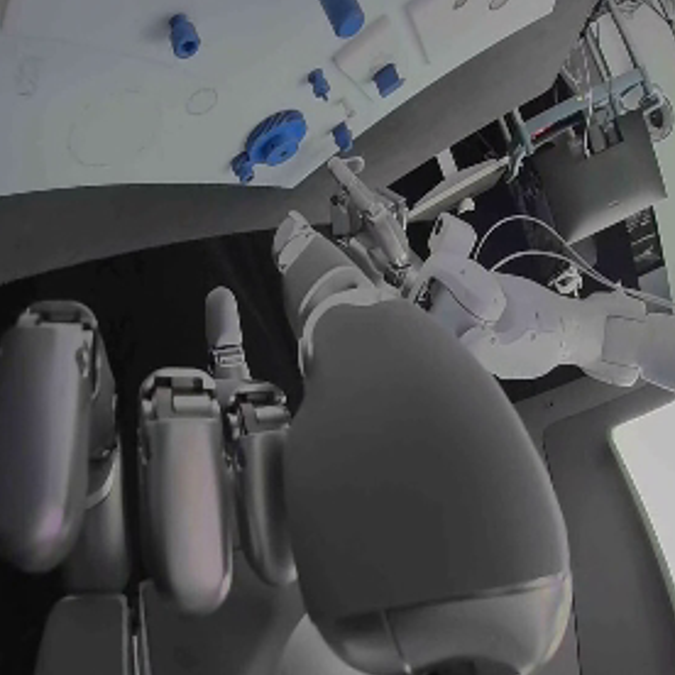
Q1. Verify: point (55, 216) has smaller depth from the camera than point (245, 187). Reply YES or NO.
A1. YES

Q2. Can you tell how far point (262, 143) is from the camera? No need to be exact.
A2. around 11 in

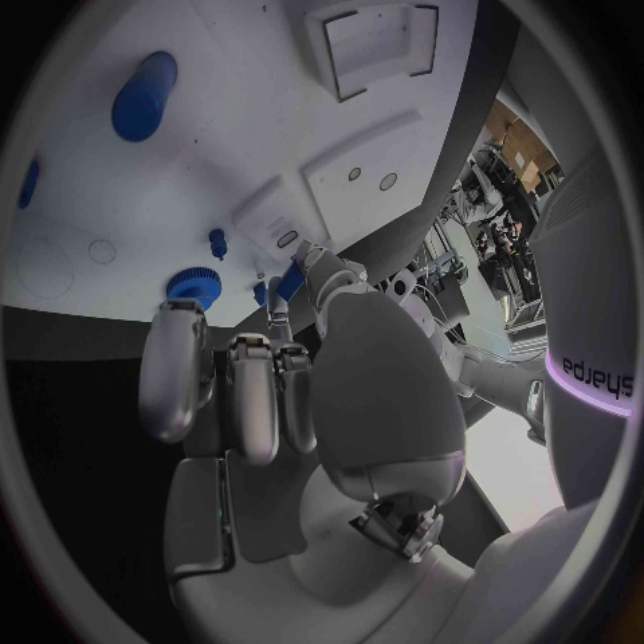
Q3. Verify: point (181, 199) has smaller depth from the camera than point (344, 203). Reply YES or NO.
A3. YES

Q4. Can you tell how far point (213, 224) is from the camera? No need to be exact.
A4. around 5 in

